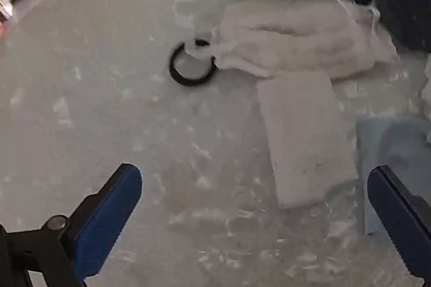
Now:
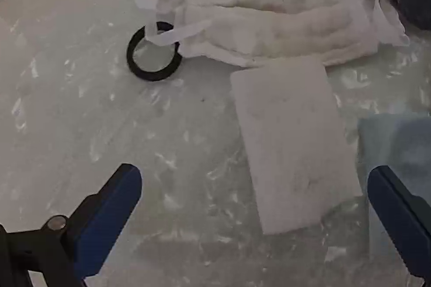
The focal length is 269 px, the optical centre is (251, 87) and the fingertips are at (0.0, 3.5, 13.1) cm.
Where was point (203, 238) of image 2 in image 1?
[229, 214]
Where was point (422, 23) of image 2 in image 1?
[413, 45]
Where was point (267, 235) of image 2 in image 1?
[282, 210]
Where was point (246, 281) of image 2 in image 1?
[263, 250]
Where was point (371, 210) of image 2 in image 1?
[369, 204]
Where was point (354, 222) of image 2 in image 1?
[353, 202]
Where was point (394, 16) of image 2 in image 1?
[388, 40]
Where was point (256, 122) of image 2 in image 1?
[276, 122]
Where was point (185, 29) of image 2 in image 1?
[220, 46]
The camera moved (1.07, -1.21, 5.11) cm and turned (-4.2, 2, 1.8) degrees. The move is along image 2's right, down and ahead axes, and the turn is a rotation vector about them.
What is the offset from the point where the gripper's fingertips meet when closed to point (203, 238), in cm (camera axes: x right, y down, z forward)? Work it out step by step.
Match in image 1: (229, 214)
Lens distortion: too large to triangulate
Depth by eye ≈ 15.7 cm
Right of the camera ≈ -3.2 cm
Down from the camera ≈ 10.1 cm
Offset = (right, down, depth) − fingertips = (-3.2, 10.1, 15.7) − (0.0, 3.5, 13.1) = (-3.2, 6.6, 2.6) cm
Between the fingers? no
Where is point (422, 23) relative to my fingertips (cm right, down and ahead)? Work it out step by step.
Match in image 1: (413, 45)
Lens distortion: too large to triangulate
Depth by eye ≈ 20.0 cm
Right of the camera ≈ 15.3 cm
Down from the camera ≈ -5.7 cm
Offset = (right, down, depth) − fingertips = (15.3, -5.7, 20.0) − (0.0, 3.5, 13.1) = (15.3, -9.2, 6.9) cm
Between the fingers? no
